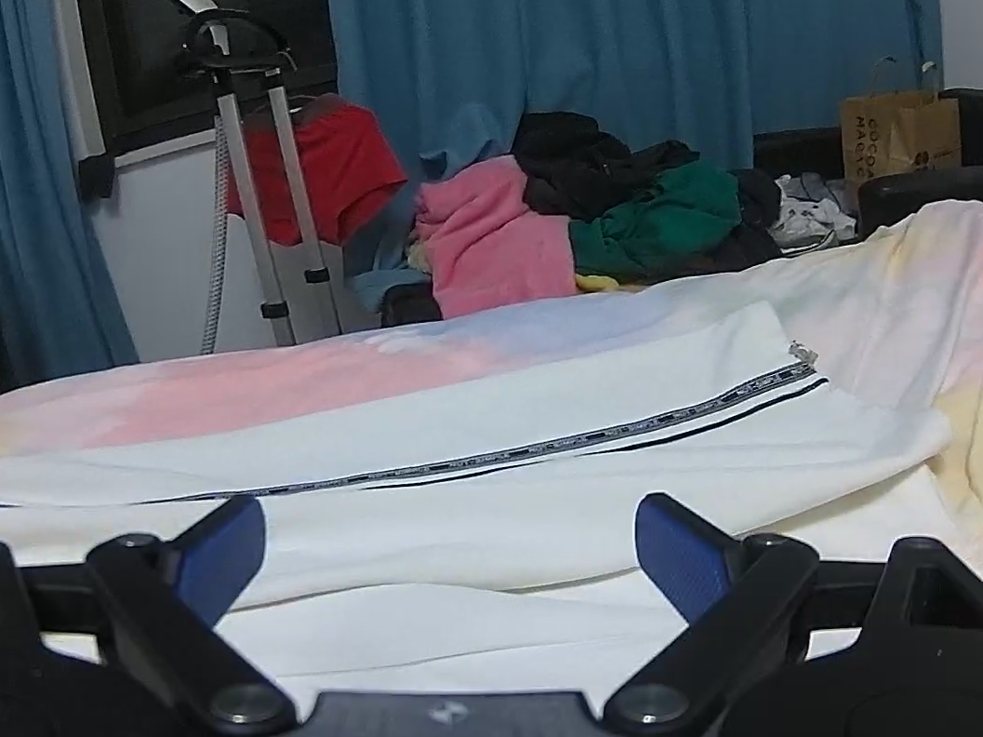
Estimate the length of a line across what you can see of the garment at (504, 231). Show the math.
Physical size ≈ 29.1 cm
Endpoints: (424, 247), (566, 220)
Apparent size = √((566 − 424)² + (247 − 220)²) = 145 px
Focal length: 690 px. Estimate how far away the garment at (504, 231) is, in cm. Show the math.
Distance from the camera = focal length × physical size / apparent size = 690 × 29.1 / 145 = 138.5 cm
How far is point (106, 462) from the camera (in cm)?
51.0
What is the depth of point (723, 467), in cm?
39.0
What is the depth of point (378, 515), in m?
0.394
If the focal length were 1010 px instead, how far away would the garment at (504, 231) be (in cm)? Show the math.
Distance from the camera = focal length × physical size / apparent size = 1010 × 29.1 / 145 = 202.7 cm
